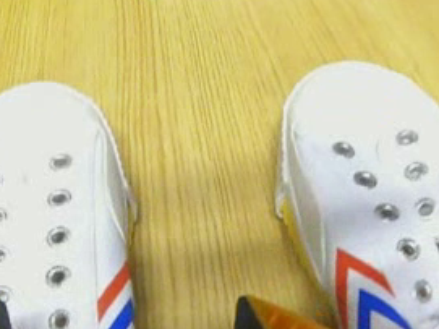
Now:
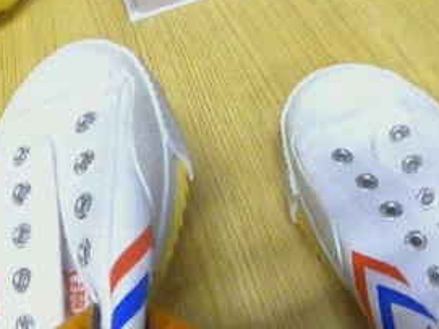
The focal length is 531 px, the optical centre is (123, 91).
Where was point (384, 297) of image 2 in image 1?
[365, 303]
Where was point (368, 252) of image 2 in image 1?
[355, 252]
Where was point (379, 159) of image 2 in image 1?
[382, 160]
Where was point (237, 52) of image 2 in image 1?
[249, 38]
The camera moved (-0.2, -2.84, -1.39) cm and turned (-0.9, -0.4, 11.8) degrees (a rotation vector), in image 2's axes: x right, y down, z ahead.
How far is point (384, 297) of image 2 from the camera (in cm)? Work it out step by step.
In image 1: (365, 303)
Lens distortion: too large to triangulate
Depth ≈ 15.9 cm
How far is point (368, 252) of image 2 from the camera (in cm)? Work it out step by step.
In image 1: (355, 252)
Lens distortion: too large to triangulate
Depth ≈ 17.4 cm
